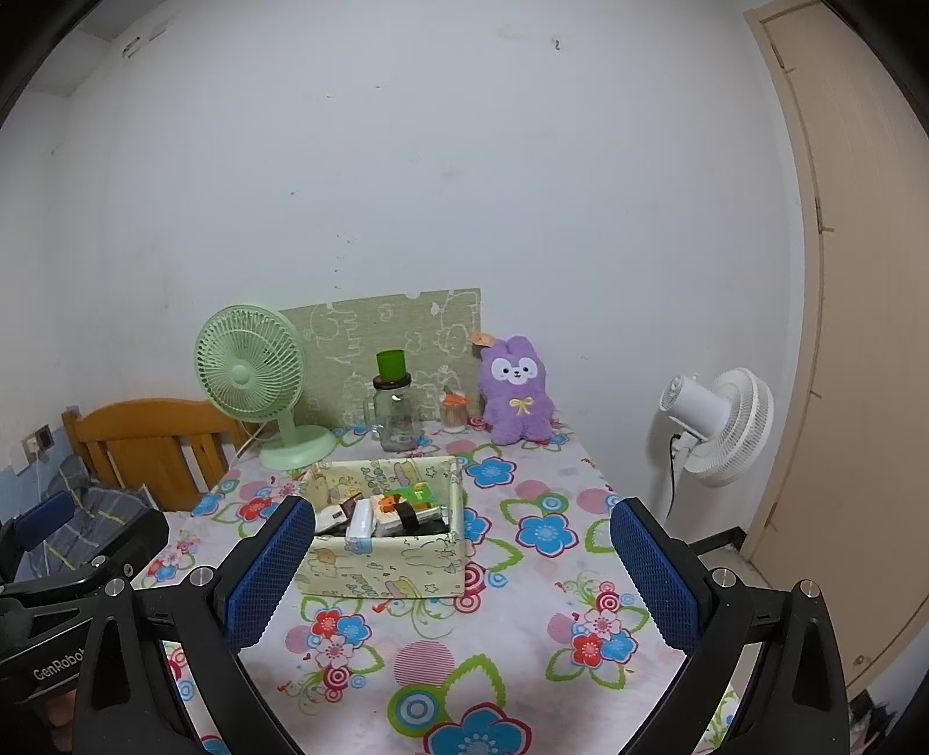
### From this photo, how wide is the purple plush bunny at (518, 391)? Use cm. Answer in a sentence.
The real width of the purple plush bunny at (518, 391) is roughly 12.2 cm.

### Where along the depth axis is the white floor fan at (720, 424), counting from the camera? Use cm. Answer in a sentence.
Measured from the camera, the white floor fan at (720, 424) is 63.7 cm away.

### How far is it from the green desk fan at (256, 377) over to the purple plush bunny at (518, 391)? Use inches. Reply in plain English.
Straight-line distance, the green desk fan at (256, 377) to the purple plush bunny at (518, 391): 18.4 in.

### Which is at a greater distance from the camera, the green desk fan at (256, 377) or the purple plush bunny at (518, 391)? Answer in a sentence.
Between the green desk fan at (256, 377) and the purple plush bunny at (518, 391), the more distant from the lens is the purple plush bunny.

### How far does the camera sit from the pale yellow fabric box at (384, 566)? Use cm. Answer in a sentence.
The camera sees the pale yellow fabric box at (384, 566) at a depth of 32.3 cm.

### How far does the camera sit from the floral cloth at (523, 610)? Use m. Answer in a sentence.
From the lens, the floral cloth at (523, 610) is about 0.322 m away.

